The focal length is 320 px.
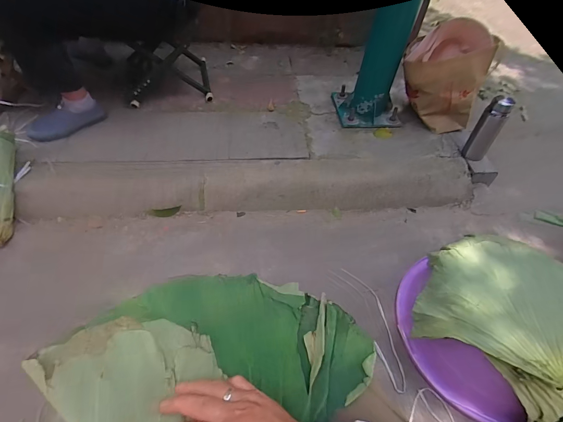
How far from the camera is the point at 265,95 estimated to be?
58.07 inches

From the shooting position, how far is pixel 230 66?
5.299 ft

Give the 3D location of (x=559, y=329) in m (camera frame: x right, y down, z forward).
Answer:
(0.555, 0.236, 0.649)

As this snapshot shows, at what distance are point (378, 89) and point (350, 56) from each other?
56.2 cm

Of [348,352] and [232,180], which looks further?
[232,180]

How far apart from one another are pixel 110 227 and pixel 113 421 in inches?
33.42

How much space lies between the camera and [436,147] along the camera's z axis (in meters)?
1.27

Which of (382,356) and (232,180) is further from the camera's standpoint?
(232,180)

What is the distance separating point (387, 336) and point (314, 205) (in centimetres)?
49.6

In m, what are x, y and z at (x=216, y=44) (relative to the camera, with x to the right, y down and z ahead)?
(-0.347, -0.885, 1.722)

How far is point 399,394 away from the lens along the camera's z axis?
0.79 m

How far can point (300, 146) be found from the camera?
4.125ft

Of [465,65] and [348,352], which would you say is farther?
[465,65]

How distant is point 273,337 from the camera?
1.416ft

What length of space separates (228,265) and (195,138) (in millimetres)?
491

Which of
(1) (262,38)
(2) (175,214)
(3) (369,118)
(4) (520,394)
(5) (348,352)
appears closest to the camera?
(5) (348,352)

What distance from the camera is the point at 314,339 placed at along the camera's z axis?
439mm

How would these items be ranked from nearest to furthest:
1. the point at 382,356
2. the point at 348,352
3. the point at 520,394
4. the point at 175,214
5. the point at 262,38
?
the point at 348,352 → the point at 520,394 → the point at 382,356 → the point at 175,214 → the point at 262,38

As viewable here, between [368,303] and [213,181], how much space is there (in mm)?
636

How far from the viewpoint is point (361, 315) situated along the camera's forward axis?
902 mm

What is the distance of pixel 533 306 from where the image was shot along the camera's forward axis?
2.227ft

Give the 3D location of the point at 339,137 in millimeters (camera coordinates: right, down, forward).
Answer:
(235, -298, 1312)

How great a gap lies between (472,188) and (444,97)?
36.5 centimetres
